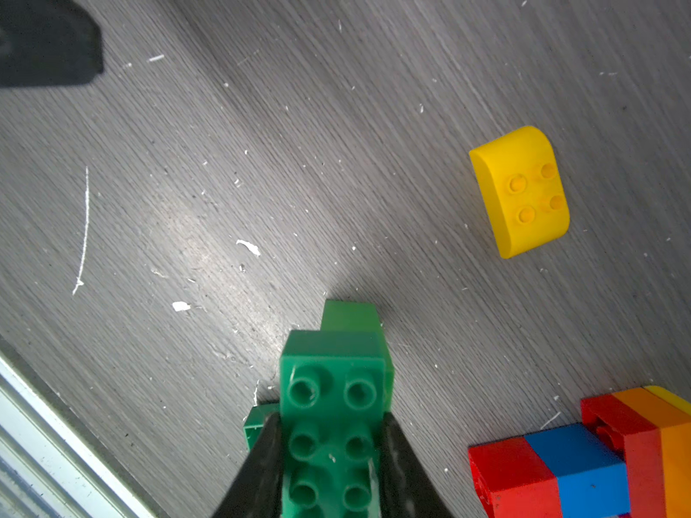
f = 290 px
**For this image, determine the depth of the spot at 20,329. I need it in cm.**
19.0 centimeters

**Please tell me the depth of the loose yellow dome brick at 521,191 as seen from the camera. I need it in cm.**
15.2 centimeters

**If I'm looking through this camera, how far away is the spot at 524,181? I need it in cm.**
15.2 centimeters

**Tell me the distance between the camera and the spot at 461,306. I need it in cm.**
18.3 centimeters

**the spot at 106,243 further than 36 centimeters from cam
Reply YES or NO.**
NO

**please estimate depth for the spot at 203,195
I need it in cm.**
17.4 centimeters

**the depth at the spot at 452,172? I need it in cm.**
17.1 centimeters

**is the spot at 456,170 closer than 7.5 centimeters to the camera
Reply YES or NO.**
NO

